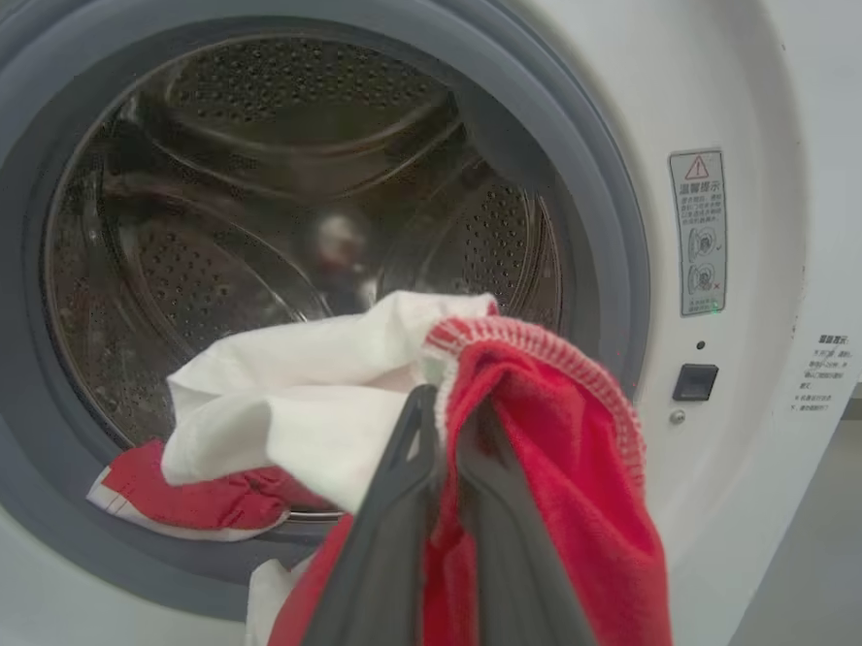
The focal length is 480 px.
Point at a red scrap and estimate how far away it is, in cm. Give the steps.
Position in the image: (204, 497)
Edge pixels: (104, 473), (285, 517)
Apparent span = √((285 - 104)² + (517 - 473)²) = 186 px
Actual span ≈ 10.9 cm
Depth = focal length · actual span / apparent span = 480 · 10.9 / 186 = 28.1 cm
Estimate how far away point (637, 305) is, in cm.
22.6
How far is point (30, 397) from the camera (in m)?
0.220
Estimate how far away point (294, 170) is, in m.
0.441
